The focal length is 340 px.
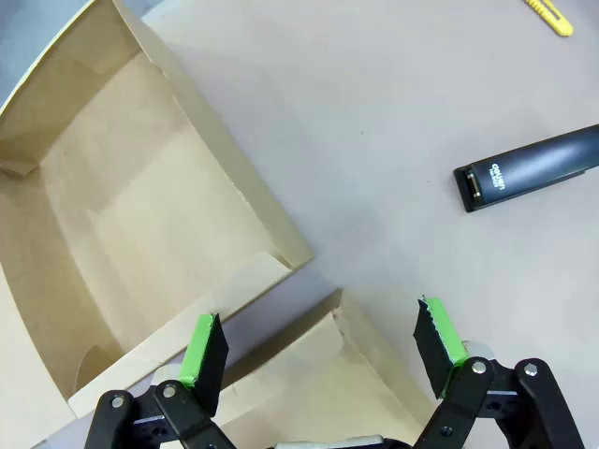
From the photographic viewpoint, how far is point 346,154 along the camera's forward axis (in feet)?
0.767

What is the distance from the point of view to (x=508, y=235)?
0.710ft

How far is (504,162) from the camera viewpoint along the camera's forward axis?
18.4cm

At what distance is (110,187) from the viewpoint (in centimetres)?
25.6

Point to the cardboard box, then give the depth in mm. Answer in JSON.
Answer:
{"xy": [141, 216], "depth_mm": 251}

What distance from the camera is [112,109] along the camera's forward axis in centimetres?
26.0

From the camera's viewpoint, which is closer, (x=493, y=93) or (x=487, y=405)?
(x=487, y=405)

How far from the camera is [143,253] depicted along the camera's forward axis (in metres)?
0.249

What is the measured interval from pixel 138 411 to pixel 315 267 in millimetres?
161

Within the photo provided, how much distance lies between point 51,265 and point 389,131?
288mm

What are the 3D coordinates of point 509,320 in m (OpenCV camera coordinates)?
(0.154, 0.067, 0.213)

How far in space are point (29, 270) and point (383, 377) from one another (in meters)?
0.254

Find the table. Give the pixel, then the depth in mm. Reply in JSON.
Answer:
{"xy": [374, 112], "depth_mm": 233}

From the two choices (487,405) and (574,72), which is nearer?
(487,405)

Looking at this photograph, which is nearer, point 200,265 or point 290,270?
point 290,270

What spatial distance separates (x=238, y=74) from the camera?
248 millimetres

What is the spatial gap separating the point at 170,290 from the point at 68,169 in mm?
158

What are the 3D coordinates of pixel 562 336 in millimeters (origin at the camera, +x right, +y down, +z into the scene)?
(210, 85, 205)

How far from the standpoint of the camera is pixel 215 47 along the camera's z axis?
0.252 metres
